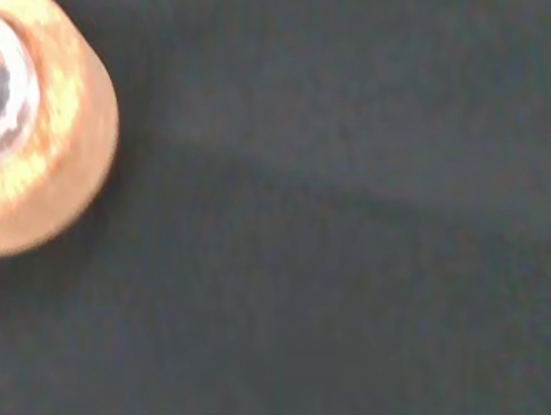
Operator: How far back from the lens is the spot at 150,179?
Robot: The depth is 31.3 centimetres.
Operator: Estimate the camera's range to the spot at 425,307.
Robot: Estimated at 28.6 centimetres.
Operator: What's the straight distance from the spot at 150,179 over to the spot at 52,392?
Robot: It comes to 7.1 centimetres.
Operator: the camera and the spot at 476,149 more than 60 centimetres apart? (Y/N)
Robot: N
